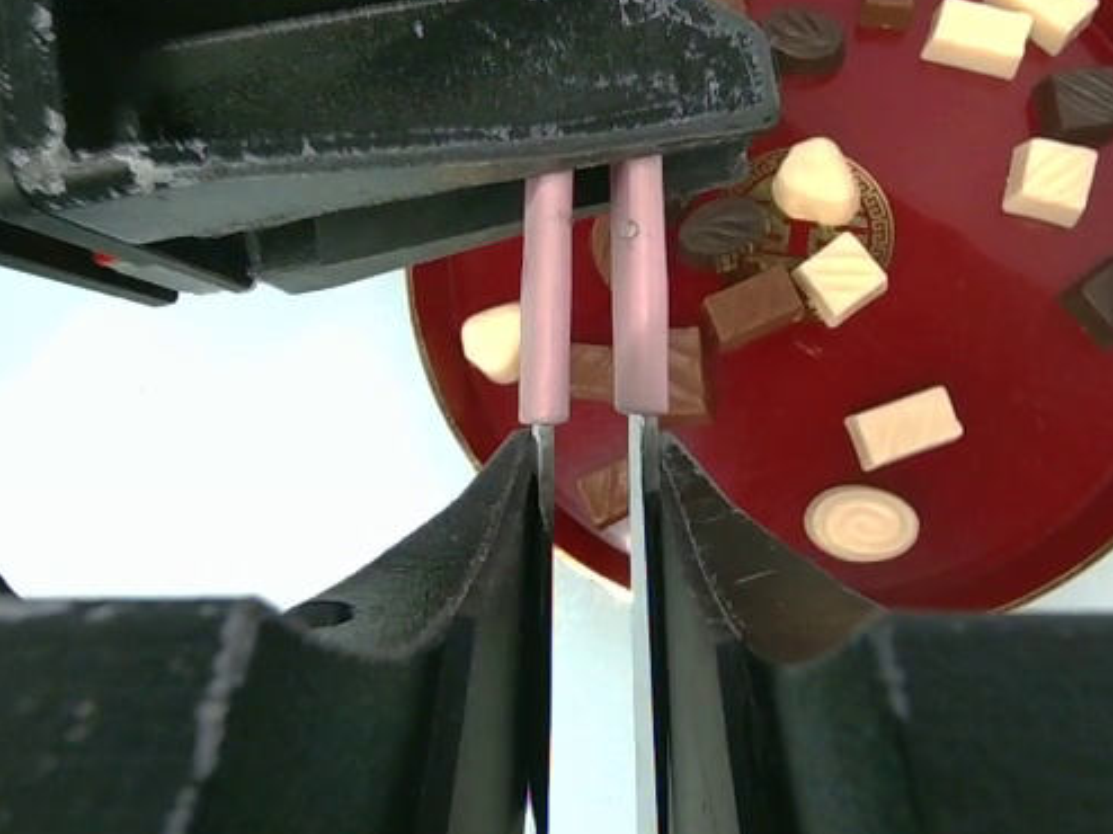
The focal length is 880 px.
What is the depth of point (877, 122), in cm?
34.4
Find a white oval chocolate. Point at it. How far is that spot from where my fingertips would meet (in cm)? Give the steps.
Where the fingertips would meet: pixel (593, 450), depth: about 14.9 cm
White oval chocolate: pixel (857, 524), depth: about 30.6 cm
Forward = object depth - fingertip depth = 30.6 - 14.9 = 15.7 cm
Right of the fingertips: about 9.1 cm
Down from the fingertips: about 4.3 cm
Total distance = sqrt(forward^2 + right^2 + down^2) = sqrt(15.7^2 + 9.1^2 + 4.3^2) = 18.6 cm
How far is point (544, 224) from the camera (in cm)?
13.0
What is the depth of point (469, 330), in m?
0.335
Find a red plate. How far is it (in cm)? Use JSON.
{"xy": [1082, 433], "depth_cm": 31.2}
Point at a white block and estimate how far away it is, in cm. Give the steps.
Position in the image: (978, 39)
Opposite edges: (930, 26), (1025, 48)
Apparent size = sqrt((1025 - 930)^2 + (48 - 26)^2) = 98 px
Actual size: about 3.5 cm
Distance = focal length * actual size / apparent size = 880 * 3.5 / 98 = 31.4 cm
